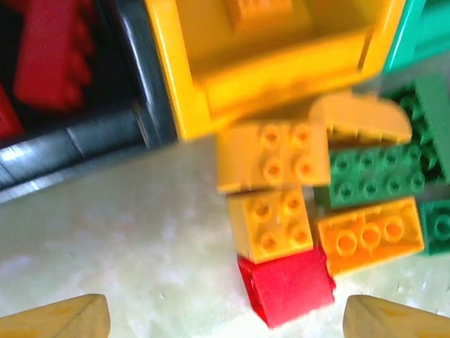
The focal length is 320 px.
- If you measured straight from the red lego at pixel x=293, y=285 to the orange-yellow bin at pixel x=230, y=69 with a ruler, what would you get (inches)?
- Around 4.3 in, point to point.
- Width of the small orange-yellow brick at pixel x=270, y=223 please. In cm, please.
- Something like 3.9 cm.
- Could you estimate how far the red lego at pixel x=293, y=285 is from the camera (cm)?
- Roughly 16.4 cm.
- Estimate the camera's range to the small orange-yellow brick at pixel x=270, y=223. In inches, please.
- 6.2 in, roughly.
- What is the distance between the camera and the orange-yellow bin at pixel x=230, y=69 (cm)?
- 14.8 cm.
